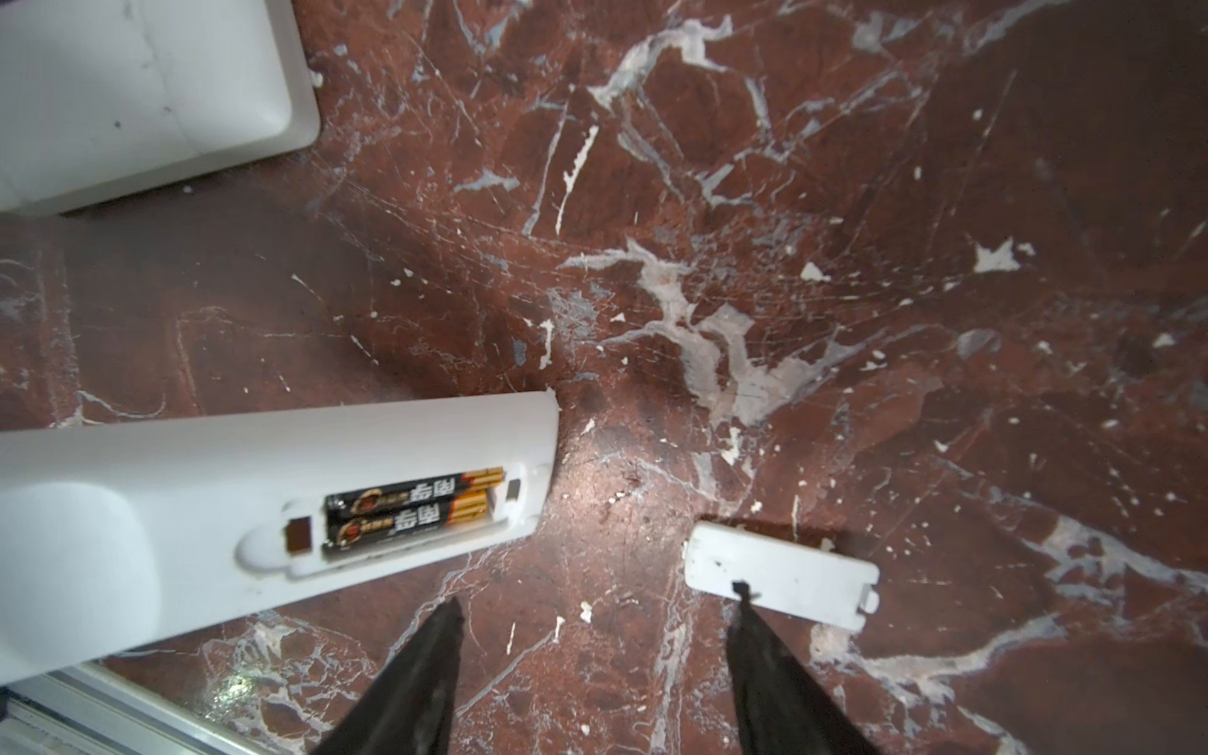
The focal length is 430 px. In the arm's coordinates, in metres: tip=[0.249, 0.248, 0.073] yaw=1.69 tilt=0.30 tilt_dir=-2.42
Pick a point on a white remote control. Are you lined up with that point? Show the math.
White remote control: at (195, 497)
Going straight down, the gripper lands at: (615, 487)
Offset right in the picture ≈ -0.076 m
Offset up in the picture ≈ 0.030 m (measured parallel to the ground, though from here the point appears below the landing spot)
Picture right, in the arm's axes = (cos(yaw), sin(yaw)) = (cos(1.69), sin(1.69)) = (-0.119, 0.993)
Picture up, in the arm's axes = (-sin(yaw), cos(yaw)) = (-0.993, -0.119)
Move = offset right × picture right + offset up × picture up = -0.076 × (-0.119, 0.993) + 0.030 × (-0.993, -0.119) = (-0.021, -0.079) m
New position = tip + move = (0.249, 0.248) + (-0.021, -0.079) = (0.228, 0.169) m
Length of the move = √((-0.021)² + (-0.079)²) = 0.082 m
Lined up (within 0.02 m)? 0.082 ≥ 0.02, so no
